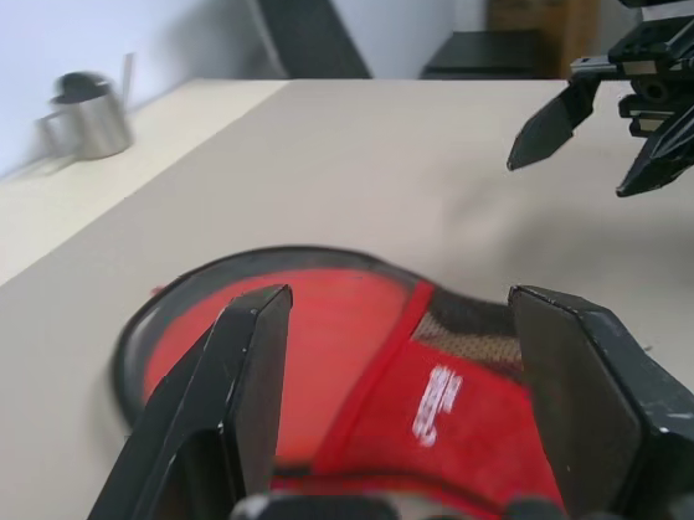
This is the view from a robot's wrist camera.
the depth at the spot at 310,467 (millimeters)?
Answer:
215 millimeters
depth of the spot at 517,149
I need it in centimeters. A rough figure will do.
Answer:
27 centimeters
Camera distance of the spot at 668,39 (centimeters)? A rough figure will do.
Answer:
23 centimeters
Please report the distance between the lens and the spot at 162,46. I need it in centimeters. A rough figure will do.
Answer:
78 centimeters
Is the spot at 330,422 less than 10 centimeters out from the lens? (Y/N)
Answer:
N
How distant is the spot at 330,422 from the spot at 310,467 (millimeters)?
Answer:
22 millimeters
